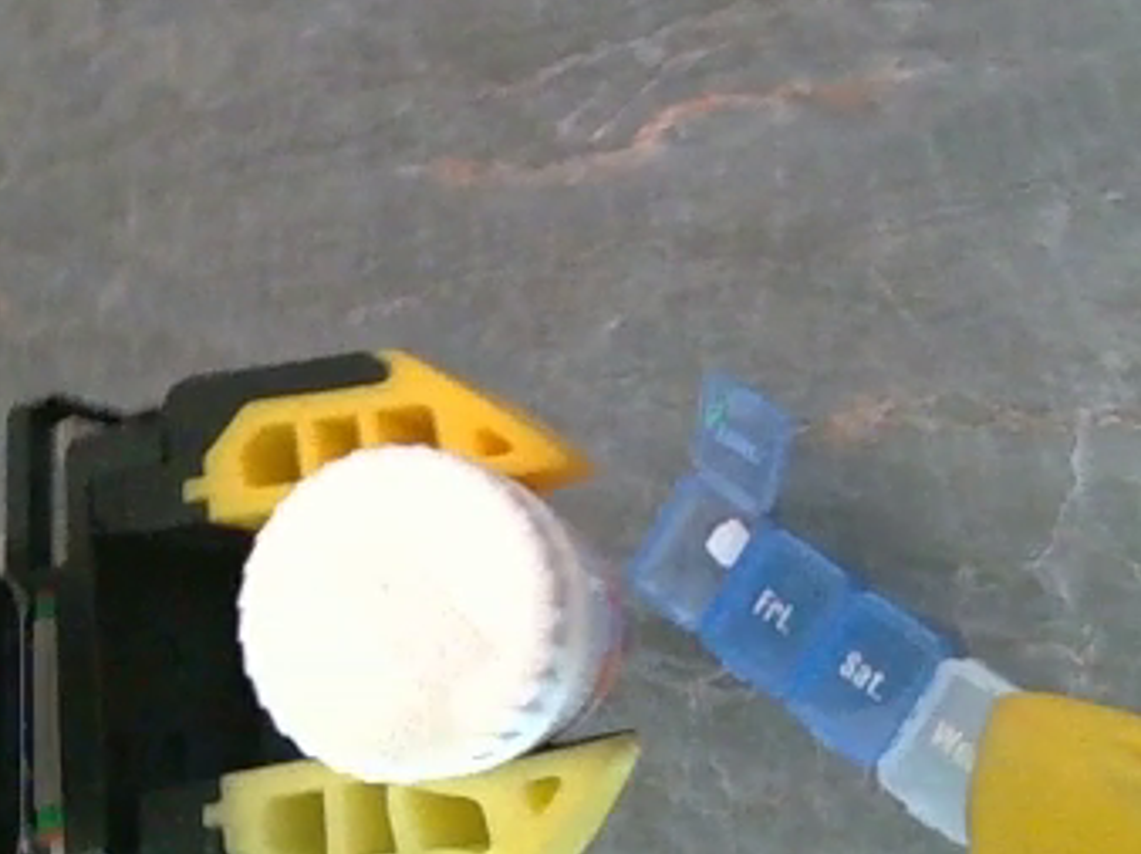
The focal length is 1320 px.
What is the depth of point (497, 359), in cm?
44.5
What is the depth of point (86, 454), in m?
0.230
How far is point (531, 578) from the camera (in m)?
0.162
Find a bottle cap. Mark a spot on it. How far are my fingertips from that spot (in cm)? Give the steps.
Where the fingertips would meet: pixel (464, 758), depth ≈ 9.3 cm
Bottle cap: pixel (416, 622), depth ≈ 16.1 cm
Forward = object depth − fingertip depth = 16.1 − 9.3 = 6.8 cm
Right of the fingertips ≈ -0.6 cm
Down from the fingertips ≈ 0.9 cm
Straight-line distance = √(forward² + right² + down²) = √(6.8² + (-0.6)² + 0.9²) = 6.9 cm
